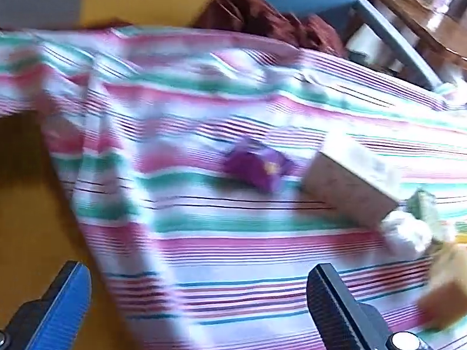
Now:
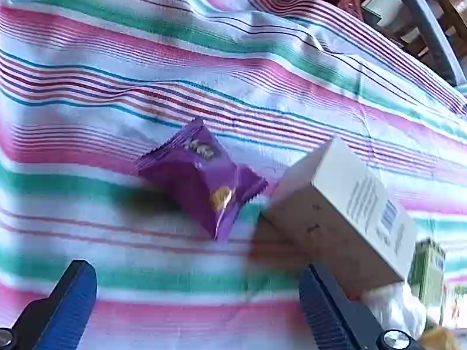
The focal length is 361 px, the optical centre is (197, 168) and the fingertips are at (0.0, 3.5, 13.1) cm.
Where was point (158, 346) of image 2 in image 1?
[253, 263]
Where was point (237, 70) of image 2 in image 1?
[262, 105]
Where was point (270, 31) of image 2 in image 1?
[276, 77]
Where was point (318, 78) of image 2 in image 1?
[314, 102]
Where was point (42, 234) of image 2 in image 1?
[169, 206]
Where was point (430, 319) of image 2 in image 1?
[436, 239]
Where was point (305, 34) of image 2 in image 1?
[300, 75]
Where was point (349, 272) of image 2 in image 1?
[364, 210]
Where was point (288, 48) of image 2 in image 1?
[290, 86]
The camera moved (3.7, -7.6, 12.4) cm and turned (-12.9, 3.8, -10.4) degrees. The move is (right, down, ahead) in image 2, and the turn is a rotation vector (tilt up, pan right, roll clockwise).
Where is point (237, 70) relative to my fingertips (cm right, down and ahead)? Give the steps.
Match in image 1: (262, 105)
Lens distortion: small
Corrected for the turn = (262, 105) rotated by (12.9, -3.8, 10.4) degrees = (259, 30)
Disparity in y = 30 - 70 = -40 px
Pixels from centre = 30 - 168 = -138 px
Depth = (focal length × move down - pixels from centre × move ahead) / disparity = (361 × (-7.6) - (-138) × 12.4) / (-40) = (-2743.6 - (-1711.2)) / (-40) = -1032.4 / (-40) = 25.8 cm
Right of the camera ≈ 3.0 cm
Down from the camera ≈ -7.3 cm
Offset = (right, down, depth) - fingertips = (3.0, -7.3, 25.8) - (0.0, 3.5, 13.1) = (3.0, -10.8, 12.7) cm
If I closed now, would that point be between the fingertips? no
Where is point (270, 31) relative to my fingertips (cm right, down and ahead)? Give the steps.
Match in image 1: (276, 77)
Lens distortion: too large to triangulate
Estimated depth ≈ 27.8 cm
Right of the camera ≈ 6.0 cm
Down from the camera ≈ -11.3 cm
Offset = (right, down, depth) - fingertips = (6.0, -11.3, 27.8) - (0.0, 3.5, 13.1) = (6.0, -14.8, 14.7) cm
If I closed now, would that point be between the fingertips? no
